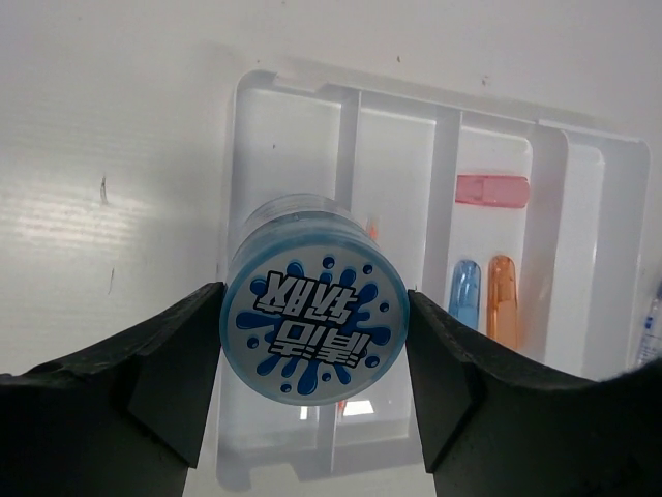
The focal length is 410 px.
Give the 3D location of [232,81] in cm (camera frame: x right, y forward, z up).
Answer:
(-6.5, 26.4, 11.2)

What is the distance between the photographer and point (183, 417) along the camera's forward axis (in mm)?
106

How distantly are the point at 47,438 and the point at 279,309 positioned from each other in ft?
0.25

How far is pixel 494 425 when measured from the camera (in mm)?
64

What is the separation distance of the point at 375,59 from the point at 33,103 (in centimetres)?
22.1

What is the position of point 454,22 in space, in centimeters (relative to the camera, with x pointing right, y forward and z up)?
(9.8, 31.8, 18.2)

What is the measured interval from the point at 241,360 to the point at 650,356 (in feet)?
1.54

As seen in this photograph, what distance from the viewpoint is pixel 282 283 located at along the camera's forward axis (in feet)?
0.41

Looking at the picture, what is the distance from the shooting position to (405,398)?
13.00 inches

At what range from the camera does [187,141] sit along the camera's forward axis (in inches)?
10.15

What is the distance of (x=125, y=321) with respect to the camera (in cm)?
25.5

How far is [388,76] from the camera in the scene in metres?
0.30

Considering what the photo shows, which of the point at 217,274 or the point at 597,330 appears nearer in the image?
the point at 217,274

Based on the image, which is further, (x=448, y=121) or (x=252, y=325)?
(x=448, y=121)

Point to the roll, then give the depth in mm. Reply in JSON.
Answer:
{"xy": [313, 326], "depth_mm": 133}

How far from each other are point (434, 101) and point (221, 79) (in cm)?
15.5

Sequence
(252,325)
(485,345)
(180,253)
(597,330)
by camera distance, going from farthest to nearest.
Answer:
(597,330) → (180,253) → (252,325) → (485,345)

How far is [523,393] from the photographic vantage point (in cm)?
5.5
